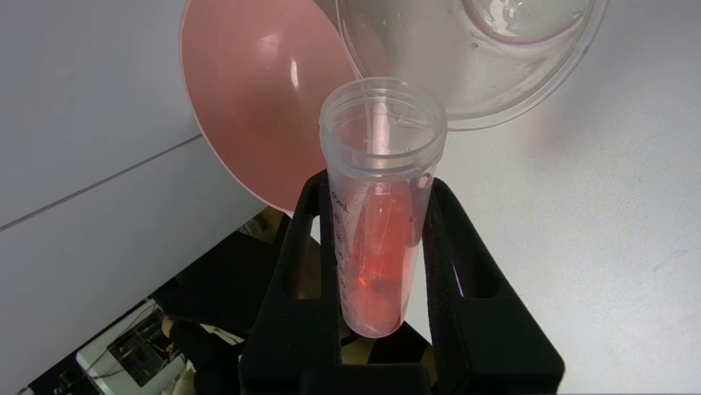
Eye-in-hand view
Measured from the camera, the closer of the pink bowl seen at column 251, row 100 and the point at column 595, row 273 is the point at column 595, row 273.
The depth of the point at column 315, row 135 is 29 centimetres.
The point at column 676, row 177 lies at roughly 19 centimetres from the camera.
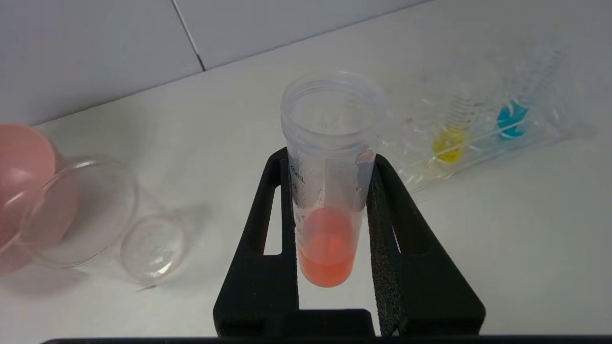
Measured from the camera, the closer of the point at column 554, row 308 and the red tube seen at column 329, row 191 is the red tube seen at column 329, row 191.
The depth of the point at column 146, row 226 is 32 centimetres.
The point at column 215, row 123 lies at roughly 38 centimetres from the camera.
